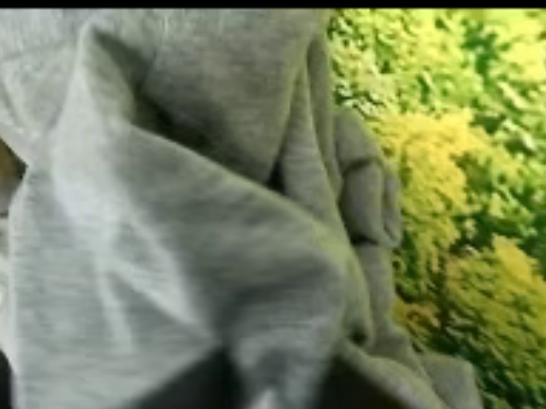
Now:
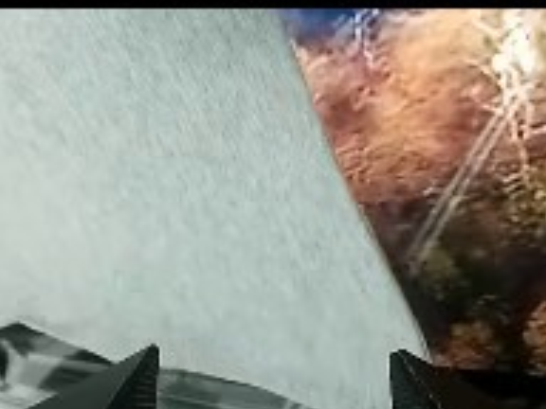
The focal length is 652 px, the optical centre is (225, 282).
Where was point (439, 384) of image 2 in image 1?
on the gripper
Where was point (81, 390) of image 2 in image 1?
on the gripper
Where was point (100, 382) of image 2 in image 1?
on the gripper
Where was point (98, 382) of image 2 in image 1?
on the gripper
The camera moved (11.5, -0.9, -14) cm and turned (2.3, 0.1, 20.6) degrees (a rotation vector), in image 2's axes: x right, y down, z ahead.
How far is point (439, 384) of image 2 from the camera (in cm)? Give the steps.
Same point in image 1: it moves with the camera, so can't triangulate
Estimated depth ≈ 15.2 cm
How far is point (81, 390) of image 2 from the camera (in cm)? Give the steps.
Same point in image 1: it moves with the camera, so can't triangulate
Estimated depth ≈ 14.4 cm
